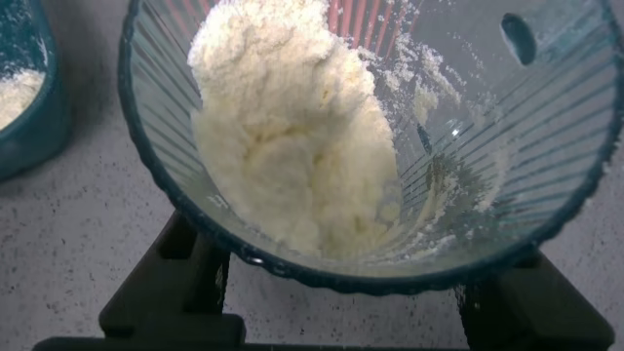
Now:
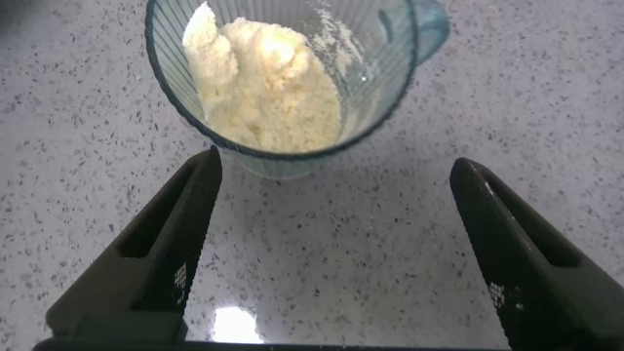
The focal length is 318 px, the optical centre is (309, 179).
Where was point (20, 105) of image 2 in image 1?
[86, 193]
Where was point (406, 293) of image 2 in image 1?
[371, 330]
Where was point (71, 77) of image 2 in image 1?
[123, 172]
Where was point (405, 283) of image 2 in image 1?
[369, 322]
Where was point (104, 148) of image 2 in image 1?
[144, 223]
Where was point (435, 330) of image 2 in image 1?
out of view
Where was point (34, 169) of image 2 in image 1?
[92, 239]
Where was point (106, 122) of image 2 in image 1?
[147, 204]
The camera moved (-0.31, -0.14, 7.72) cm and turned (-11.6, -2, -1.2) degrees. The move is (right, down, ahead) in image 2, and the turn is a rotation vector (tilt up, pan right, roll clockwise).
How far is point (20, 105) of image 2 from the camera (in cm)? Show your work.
Match in image 1: (86, 193)
Lens distortion: small
Corrected for the turn = (86, 193) rotated by (11.6, 2, 1.2) degrees = (100, 124)
Disparity in x = 100 − 20 = 80 px
Pixels from centre = 100 − 309 = -209 px
Depth = (focal length × move right − pixels from centre × move ahead) / disparity = (318 × (-0.31) − (-209) × 7.72) / 80 = (-98.58 − (-1613.48)) / 80 = 1514.9 / 80 = 18.9 cm
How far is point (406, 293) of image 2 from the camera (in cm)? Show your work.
Match in image 1: (371, 330)
Lens distortion: small
Corrected for the turn = (371, 330) rotated by (11.6, 2, 1.2) degrees = (375, 259)
Disparity in y = 259 − 293 = -34 px
Pixels from centre = 259 − 179 = 80 px
Depth = (focal length × move down − pixels from centre × move ahead) / disparity = (318 × (-0.14) − 80 × 7.72) / (-34) = (-44.52 − 617.6) / (-34) = -662.12 / (-34) = 19.5 cm
